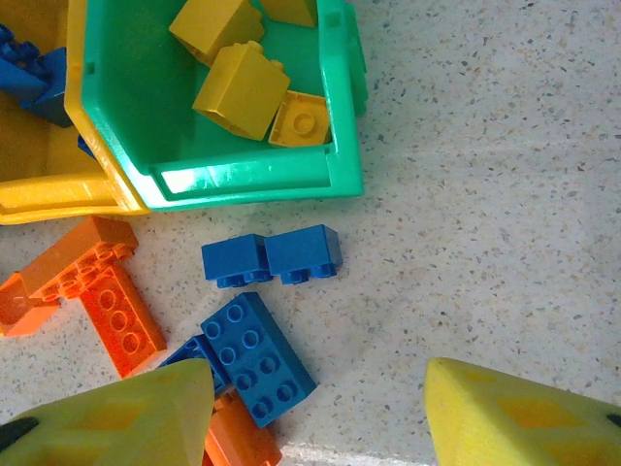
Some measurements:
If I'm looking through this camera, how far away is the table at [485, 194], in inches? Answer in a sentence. In this image, the depth of the table at [485, 194] is roughly 7.7 in.
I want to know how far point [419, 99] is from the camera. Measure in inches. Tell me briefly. The depth of point [419, 99] is 8.2 in.
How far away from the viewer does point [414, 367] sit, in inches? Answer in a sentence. Seen from the camera, point [414, 367] lies at a depth of 7.7 in.
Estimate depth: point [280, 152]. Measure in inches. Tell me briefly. The distance from the camera to point [280, 152] is 7.1 in.
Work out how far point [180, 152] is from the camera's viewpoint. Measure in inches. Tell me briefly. The range from the camera to point [180, 152] is 8.9 in.
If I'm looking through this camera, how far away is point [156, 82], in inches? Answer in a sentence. The distance between the camera and point [156, 82] comes out to 8.2 in.
